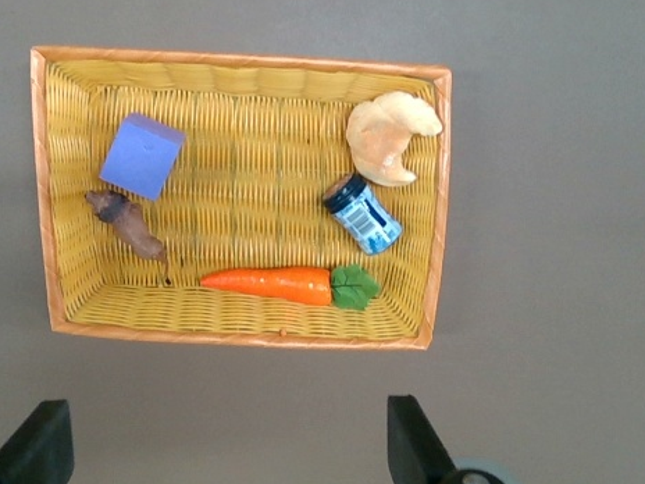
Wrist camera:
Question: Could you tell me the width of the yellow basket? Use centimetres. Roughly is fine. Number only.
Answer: 39

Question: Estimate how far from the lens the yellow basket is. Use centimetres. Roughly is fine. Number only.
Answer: 56

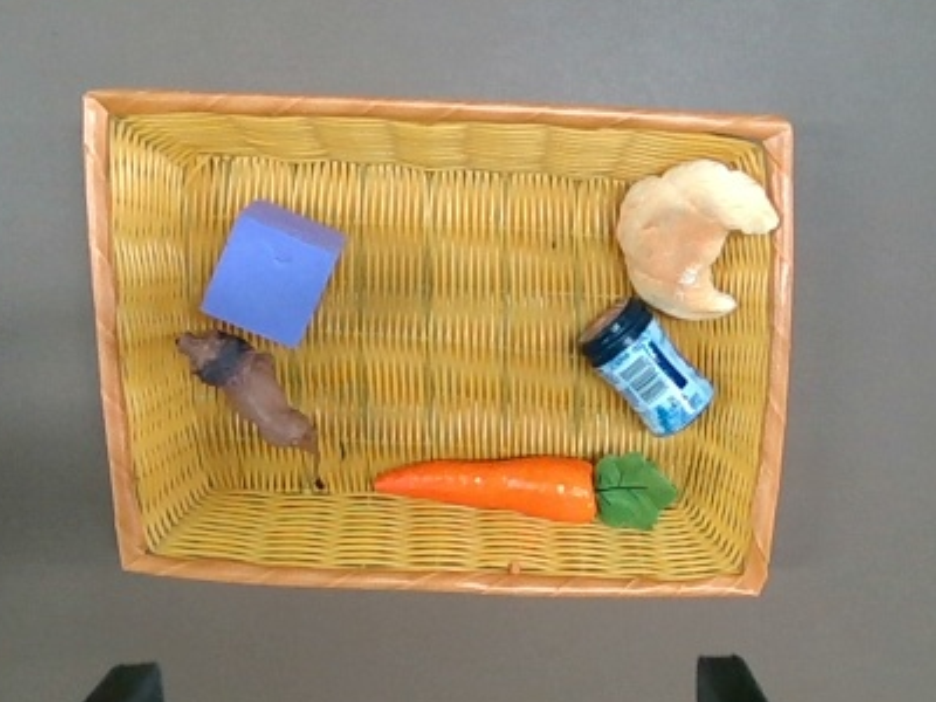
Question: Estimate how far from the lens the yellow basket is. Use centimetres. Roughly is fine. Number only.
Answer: 56

